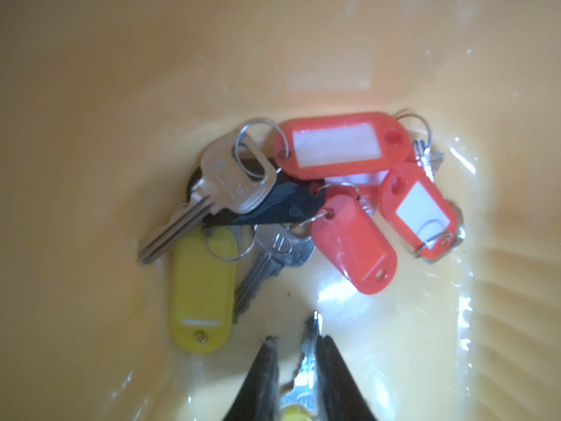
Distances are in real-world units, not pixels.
Input: Please estimate how far the point at (464, 158) lies from the point at (551, 270).
Output: 4.9 centimetres
Input: From where this photo was taken, how far away is the point at (464, 158)?
Output: 9.4 centimetres
Input: How far off is the point at (349, 257) from whoever took this picture?
Output: 8.8 centimetres
